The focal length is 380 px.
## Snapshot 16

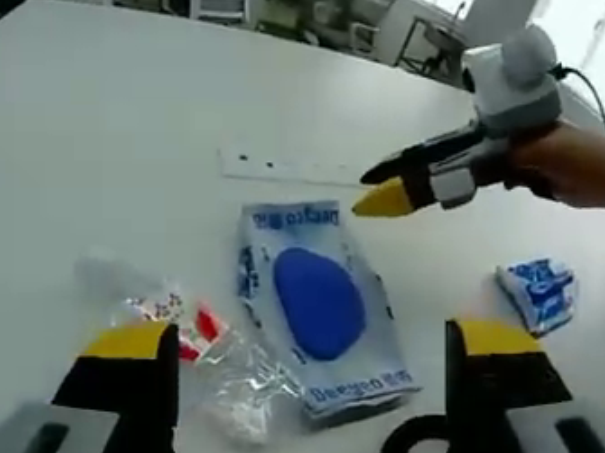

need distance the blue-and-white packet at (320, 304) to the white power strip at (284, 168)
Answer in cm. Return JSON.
{"value_cm": 20.6}
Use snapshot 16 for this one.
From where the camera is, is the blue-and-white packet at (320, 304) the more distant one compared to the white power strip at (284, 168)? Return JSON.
{"value": false}
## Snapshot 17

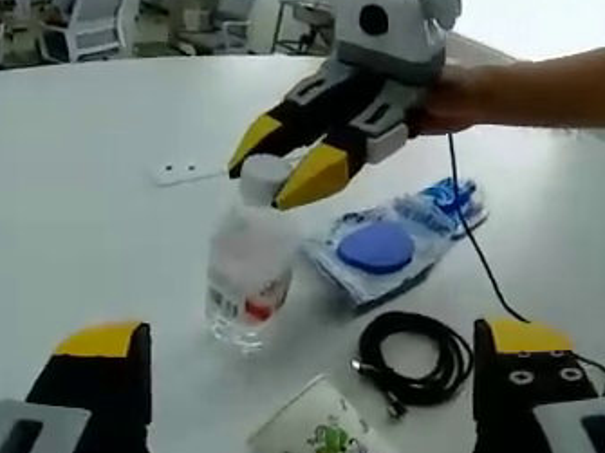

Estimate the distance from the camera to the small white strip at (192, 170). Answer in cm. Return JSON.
{"value_cm": 52.2}
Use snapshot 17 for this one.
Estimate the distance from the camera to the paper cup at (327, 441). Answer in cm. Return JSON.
{"value_cm": 20.9}
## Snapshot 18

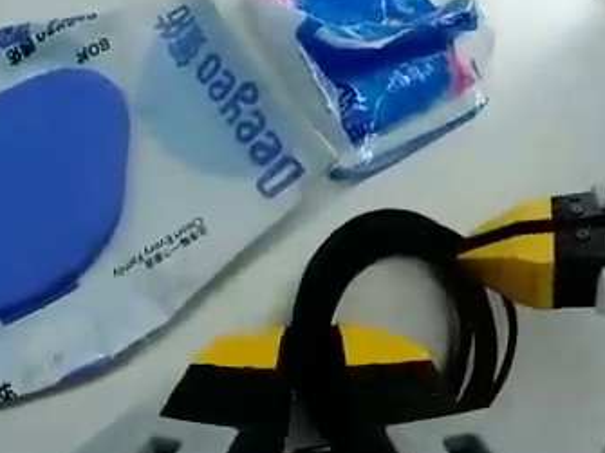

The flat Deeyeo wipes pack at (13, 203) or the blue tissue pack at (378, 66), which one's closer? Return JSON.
{"value": "flat Deeyeo wipes pack"}
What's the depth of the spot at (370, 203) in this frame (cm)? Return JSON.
{"value_cm": 16.1}
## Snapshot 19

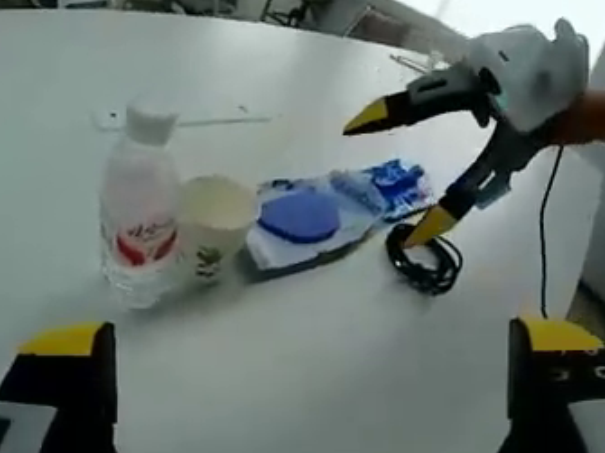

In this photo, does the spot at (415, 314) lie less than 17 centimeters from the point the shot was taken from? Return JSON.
{"value": false}
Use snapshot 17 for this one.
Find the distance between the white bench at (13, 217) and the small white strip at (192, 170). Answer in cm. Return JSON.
{"value_cm": 26.1}
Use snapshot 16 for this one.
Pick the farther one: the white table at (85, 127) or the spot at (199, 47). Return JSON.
{"value": "spot at (199, 47)"}
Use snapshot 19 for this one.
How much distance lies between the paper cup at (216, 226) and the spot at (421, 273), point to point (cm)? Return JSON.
{"value_cm": 25.5}
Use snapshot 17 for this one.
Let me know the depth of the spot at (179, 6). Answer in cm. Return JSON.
{"value_cm": 307.6}
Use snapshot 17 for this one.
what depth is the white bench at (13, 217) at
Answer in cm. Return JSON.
{"value_cm": 35.5}
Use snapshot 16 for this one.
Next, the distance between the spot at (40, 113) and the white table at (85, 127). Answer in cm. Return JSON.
{"value_cm": 7.0}
